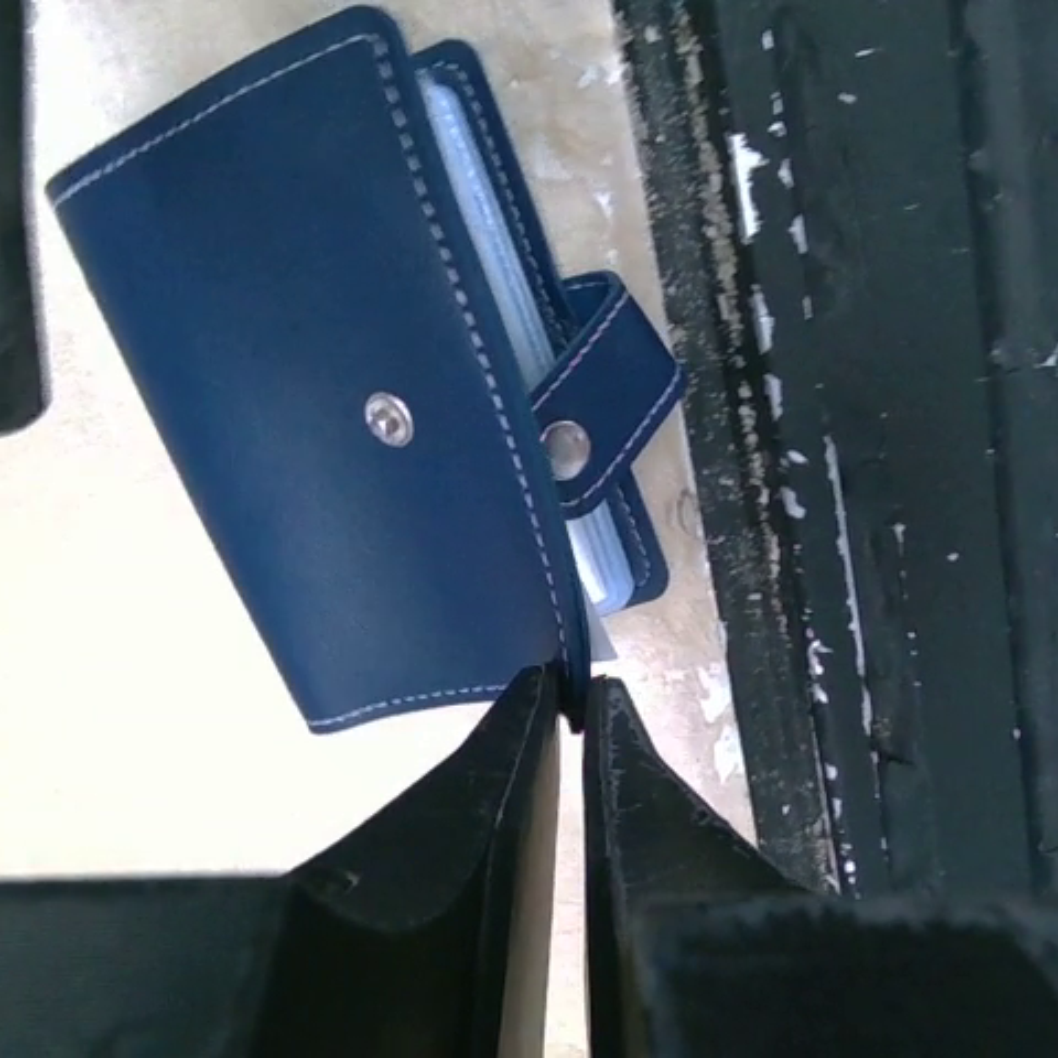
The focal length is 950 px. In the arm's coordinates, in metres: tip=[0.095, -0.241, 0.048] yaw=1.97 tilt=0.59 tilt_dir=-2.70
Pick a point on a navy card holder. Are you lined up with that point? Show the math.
Navy card holder: at (336, 419)
Going straight down, the gripper lands at: (584, 622)
Gap right in the picture ~ -0.037 m
Gap up in the picture ~ 0.041 m
Picture right, in the arm's axes = (cos(yaw), sin(yaw)) = (cos(1.97), sin(1.97)) = (-0.389, 0.921)
Picture up, in the arm's axes = (-sin(yaw), cos(yaw)) = (-0.921, -0.389)
Move = gap right * picture right + gap up * picture up = -0.037 * (-0.389, 0.921) + 0.041 * (-0.921, -0.389) = (-0.023, -0.050) m
Target = tip + move = (0.095, -0.241) + (-0.023, -0.050) = (0.072, -0.291) m
Distance to move = sqrt((-0.023)**2 + (-0.050)**2) = 0.055 m
Lined up (within 0.02 m)? 0.055 >= 0.02, so no
